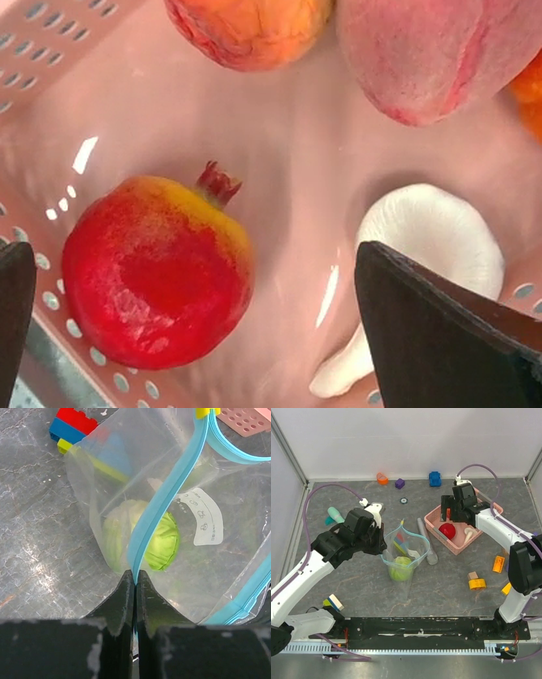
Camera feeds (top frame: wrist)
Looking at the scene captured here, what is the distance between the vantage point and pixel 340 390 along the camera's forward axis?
0.26m

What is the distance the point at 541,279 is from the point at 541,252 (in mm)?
19

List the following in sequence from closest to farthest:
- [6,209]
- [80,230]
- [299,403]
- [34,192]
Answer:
[80,230]
[6,209]
[34,192]
[299,403]

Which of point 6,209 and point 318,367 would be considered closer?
point 6,209

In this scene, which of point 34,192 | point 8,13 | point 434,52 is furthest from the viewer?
point 34,192

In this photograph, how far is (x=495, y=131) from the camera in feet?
0.83

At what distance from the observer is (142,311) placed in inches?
7.55

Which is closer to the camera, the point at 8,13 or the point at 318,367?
the point at 8,13

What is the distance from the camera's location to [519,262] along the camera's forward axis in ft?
0.85

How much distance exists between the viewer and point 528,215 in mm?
260

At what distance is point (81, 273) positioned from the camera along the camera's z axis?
194mm

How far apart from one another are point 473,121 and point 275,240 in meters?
0.10

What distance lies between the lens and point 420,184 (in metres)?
0.25

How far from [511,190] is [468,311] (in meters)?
0.17

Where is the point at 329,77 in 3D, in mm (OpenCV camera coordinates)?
(24, -54, 247)

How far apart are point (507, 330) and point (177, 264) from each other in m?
0.12

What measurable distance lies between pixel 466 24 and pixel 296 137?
0.299 ft

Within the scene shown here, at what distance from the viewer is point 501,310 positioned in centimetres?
10.3

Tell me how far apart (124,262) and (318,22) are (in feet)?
0.35

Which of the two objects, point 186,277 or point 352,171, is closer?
point 186,277

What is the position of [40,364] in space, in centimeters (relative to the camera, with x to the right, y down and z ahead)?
(-8.1, 5.6, 19.1)

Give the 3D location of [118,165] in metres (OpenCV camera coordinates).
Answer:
(-0.070, -0.017, 0.249)

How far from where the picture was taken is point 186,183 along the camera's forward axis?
0.827 feet
